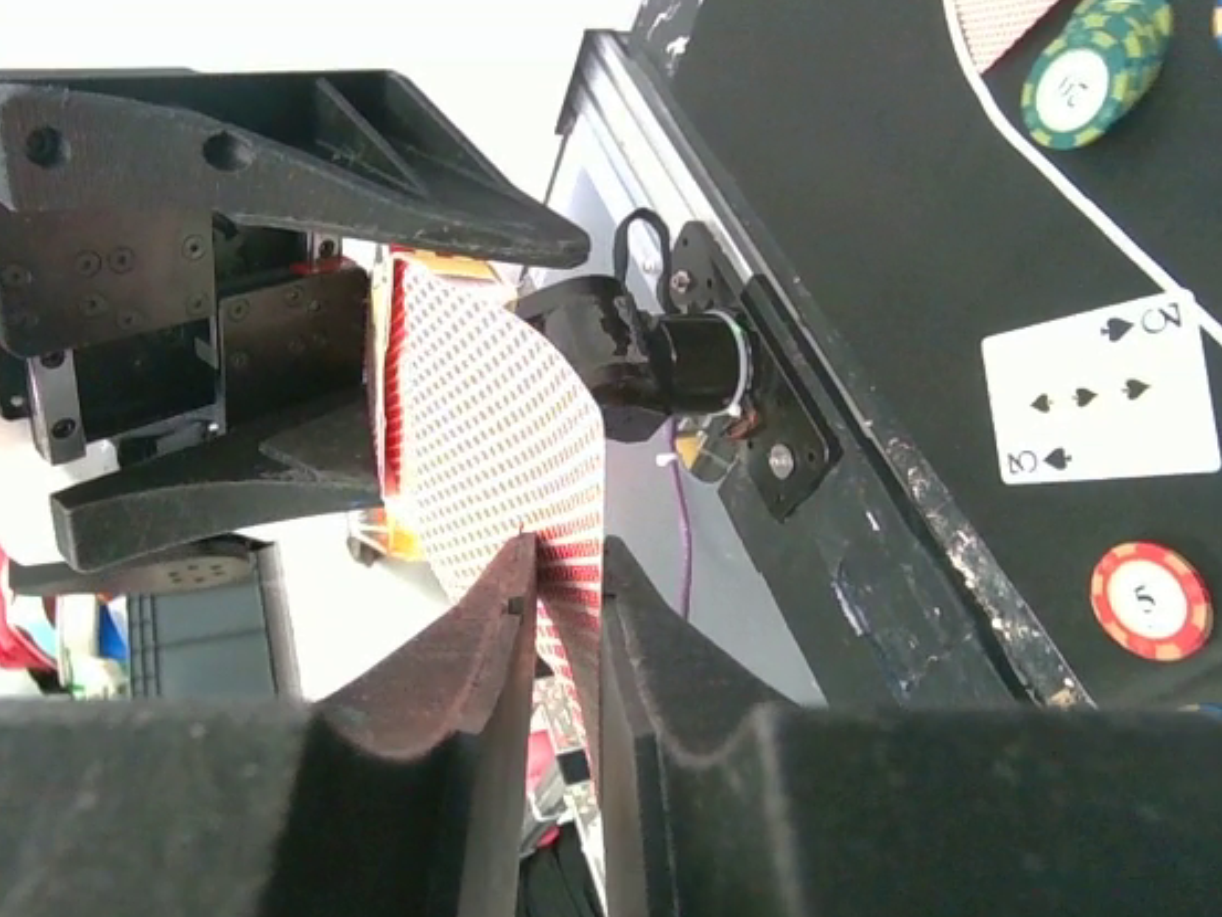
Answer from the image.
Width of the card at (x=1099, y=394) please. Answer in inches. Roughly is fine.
3 inches
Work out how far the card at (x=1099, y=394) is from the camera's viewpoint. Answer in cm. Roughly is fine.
33 centimetres
